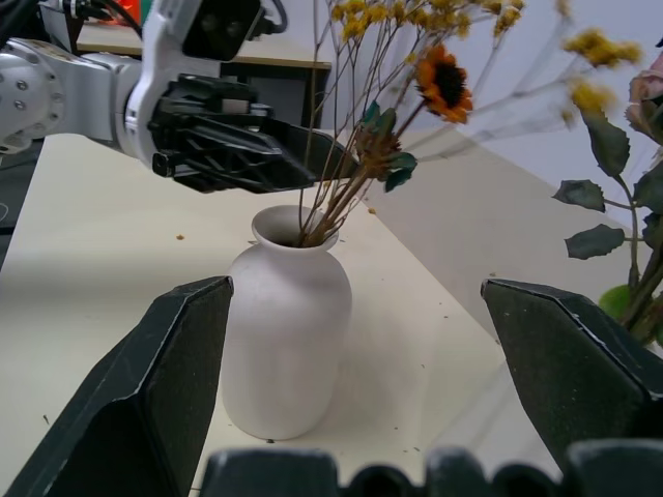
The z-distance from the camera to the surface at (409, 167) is 19.1 cm.
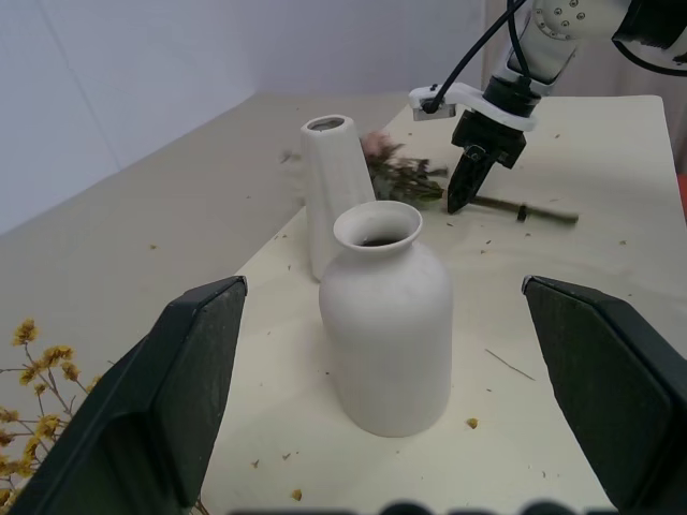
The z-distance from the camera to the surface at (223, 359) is 8.6 cm.
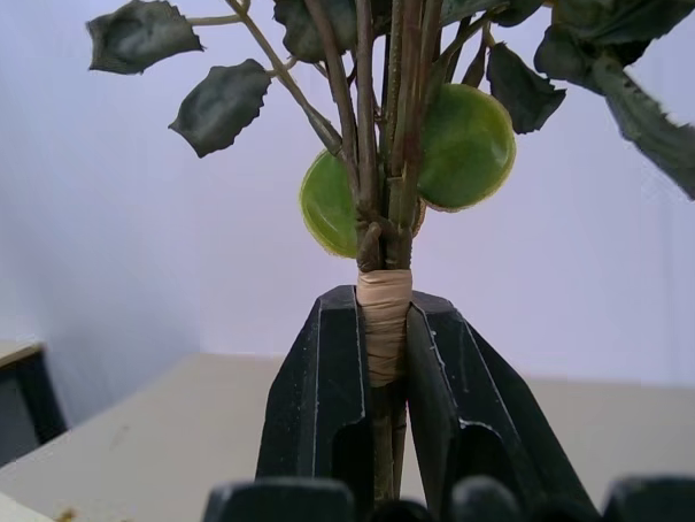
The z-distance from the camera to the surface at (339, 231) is 9.6 cm.
